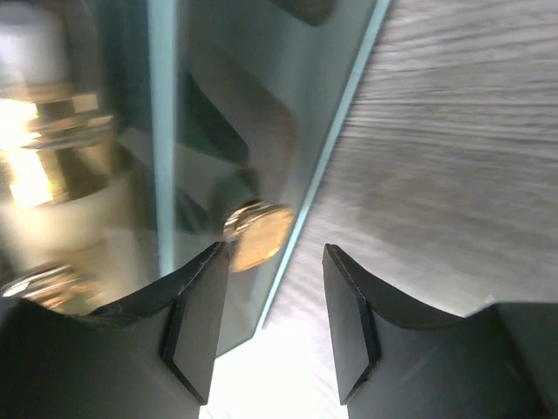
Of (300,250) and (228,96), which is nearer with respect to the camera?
(228,96)

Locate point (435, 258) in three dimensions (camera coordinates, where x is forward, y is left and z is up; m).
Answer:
(0.133, -0.061, -0.019)

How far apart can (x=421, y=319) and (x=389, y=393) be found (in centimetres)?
1.5

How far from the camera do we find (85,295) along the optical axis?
4.72 inches

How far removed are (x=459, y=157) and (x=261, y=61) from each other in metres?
0.074

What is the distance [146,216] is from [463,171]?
0.362 feet

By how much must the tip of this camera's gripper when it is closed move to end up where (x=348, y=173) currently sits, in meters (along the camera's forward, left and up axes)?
(0.008, -0.034, 0.035)

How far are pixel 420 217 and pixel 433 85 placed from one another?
4.9 cm

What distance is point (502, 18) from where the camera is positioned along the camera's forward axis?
0.308ft

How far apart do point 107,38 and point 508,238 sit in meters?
0.130

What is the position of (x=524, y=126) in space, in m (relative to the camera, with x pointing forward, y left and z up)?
(0.097, -0.070, 0.024)

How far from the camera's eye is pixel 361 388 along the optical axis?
7.9 centimetres

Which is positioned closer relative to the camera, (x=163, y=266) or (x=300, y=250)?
(x=163, y=266)

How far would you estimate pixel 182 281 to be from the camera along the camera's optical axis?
0.316ft

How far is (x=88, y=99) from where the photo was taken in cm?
8.9

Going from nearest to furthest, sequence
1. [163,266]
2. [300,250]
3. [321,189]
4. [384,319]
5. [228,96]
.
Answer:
1. [384,319]
2. [228,96]
3. [163,266]
4. [321,189]
5. [300,250]

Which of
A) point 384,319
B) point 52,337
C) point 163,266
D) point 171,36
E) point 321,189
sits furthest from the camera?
point 321,189

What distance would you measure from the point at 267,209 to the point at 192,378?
76mm

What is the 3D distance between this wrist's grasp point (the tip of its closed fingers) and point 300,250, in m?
0.061

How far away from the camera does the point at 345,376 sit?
9.6cm

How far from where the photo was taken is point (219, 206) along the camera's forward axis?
0.142 meters

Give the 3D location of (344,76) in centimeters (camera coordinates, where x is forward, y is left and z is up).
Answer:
(13.6, -2.6, 5.3)

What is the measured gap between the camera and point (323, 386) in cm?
23.1

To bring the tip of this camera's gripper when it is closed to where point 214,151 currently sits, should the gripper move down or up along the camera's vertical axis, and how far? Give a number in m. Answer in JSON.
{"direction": "up", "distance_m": 0.039}

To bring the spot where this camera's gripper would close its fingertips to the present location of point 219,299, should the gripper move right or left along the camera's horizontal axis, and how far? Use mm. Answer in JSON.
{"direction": "left", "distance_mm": 20}

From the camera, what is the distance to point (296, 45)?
0.380 ft

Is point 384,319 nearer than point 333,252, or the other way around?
point 384,319
